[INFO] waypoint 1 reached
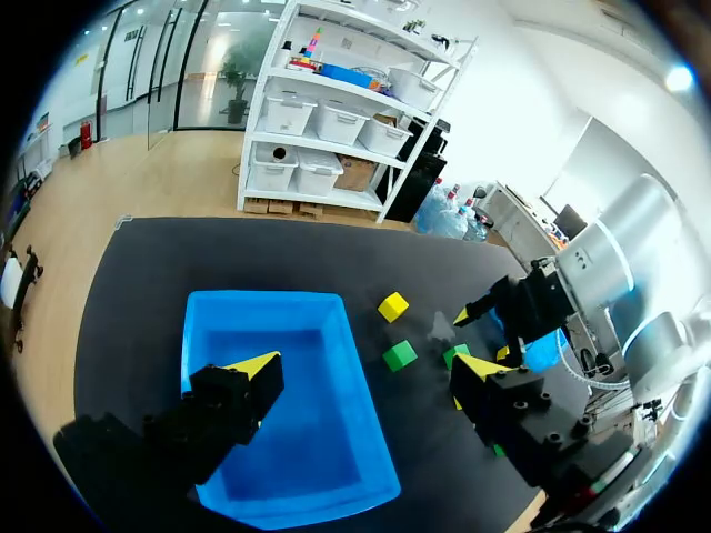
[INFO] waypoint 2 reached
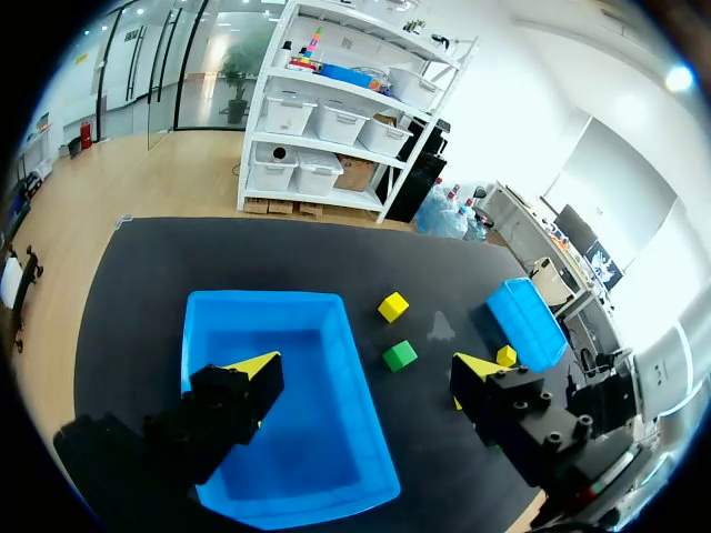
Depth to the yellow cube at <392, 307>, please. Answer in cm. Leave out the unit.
35
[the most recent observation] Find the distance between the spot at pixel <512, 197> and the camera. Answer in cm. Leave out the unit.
231
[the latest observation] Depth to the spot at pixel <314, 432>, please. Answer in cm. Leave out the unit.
21
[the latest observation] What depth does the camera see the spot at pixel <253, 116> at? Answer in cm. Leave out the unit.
97
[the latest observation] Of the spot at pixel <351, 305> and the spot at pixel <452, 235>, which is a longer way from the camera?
spot at pixel <452, 235>
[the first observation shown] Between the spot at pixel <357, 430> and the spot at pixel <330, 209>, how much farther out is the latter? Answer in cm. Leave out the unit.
156
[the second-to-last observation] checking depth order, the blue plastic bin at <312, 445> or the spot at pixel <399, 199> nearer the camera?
blue plastic bin at <312, 445>
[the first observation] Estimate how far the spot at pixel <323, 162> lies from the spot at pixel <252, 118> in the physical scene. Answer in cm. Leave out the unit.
58
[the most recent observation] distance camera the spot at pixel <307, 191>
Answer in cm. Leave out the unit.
149
